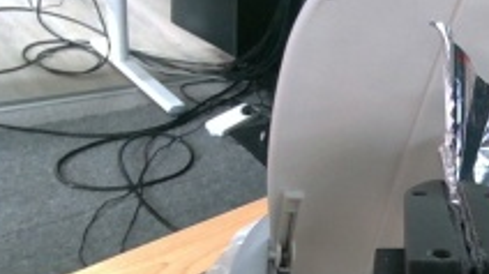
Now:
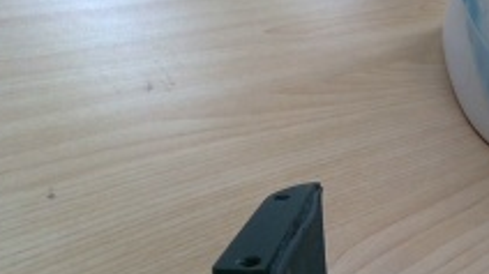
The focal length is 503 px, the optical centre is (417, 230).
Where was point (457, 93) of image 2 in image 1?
out of view
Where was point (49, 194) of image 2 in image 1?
out of view
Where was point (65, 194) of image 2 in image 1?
out of view
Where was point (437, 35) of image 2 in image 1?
out of view
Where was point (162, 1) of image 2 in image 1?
out of view
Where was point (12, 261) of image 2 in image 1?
out of view
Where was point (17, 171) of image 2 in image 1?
out of view
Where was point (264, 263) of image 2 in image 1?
on the gripper
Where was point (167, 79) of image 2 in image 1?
out of view
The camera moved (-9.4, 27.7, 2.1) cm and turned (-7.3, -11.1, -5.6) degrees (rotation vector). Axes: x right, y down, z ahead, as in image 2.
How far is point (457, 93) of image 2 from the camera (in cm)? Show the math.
In image 1: out of view, so can't triangulate
Estimated depth ≈ 30.9 cm
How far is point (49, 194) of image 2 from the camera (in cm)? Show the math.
In image 1: out of view, so can't triangulate
Estimated depth ≈ 20.2 cm
